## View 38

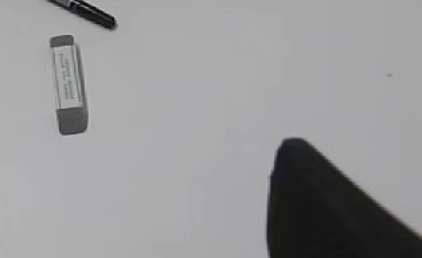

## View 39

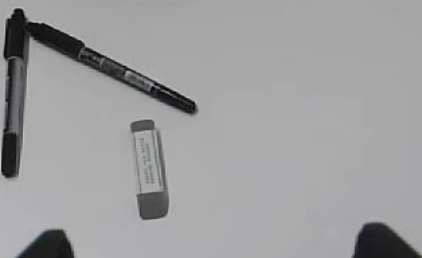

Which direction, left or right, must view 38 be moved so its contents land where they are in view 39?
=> right
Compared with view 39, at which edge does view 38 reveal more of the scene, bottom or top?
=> bottom
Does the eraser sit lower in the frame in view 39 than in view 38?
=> yes
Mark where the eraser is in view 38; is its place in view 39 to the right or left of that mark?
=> right
